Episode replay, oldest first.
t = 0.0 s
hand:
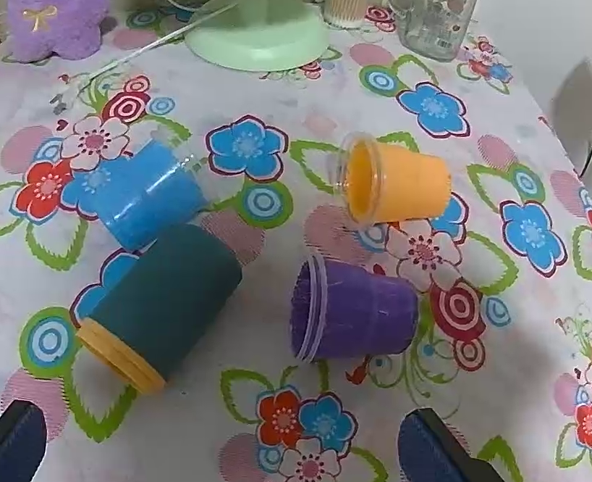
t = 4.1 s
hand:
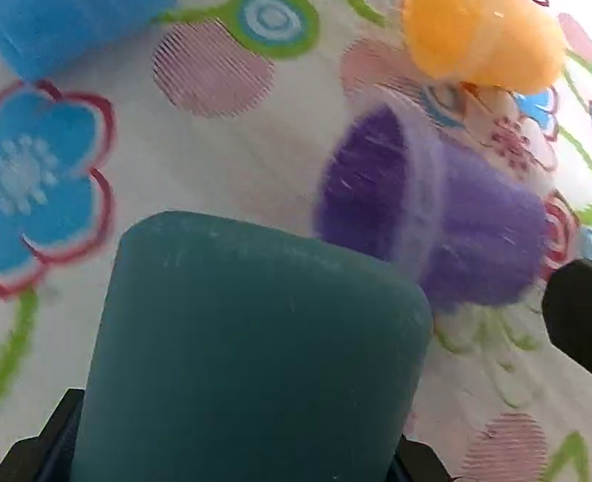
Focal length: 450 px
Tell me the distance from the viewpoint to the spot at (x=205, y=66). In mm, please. 187 mm
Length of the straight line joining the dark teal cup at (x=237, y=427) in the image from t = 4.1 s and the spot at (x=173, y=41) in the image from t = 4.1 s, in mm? 180 mm
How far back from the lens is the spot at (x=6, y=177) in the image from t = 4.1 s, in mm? 153 mm
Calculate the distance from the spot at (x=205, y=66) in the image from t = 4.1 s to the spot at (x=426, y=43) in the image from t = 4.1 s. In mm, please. 114 mm
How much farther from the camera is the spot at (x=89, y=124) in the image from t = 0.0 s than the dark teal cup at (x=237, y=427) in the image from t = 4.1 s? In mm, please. 344 mm
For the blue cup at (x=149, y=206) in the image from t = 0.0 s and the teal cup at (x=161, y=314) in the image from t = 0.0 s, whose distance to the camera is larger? The blue cup
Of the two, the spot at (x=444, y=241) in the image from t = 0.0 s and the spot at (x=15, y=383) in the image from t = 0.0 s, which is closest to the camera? The spot at (x=15, y=383) in the image from t = 0.0 s
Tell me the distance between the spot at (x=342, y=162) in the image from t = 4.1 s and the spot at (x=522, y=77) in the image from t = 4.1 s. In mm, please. 116 mm
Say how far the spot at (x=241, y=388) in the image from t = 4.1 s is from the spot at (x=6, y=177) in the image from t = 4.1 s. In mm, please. 149 mm
